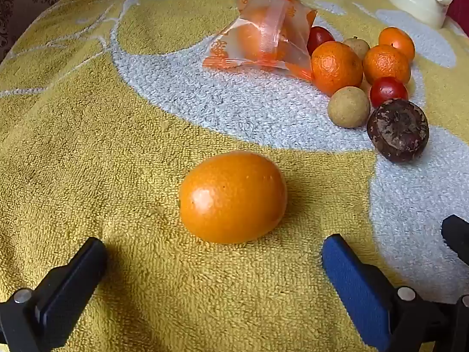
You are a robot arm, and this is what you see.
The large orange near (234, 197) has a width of 4.2 centimeters.
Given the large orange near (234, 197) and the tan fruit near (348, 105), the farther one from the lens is the tan fruit.
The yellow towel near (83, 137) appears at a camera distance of 15.4 centimeters.
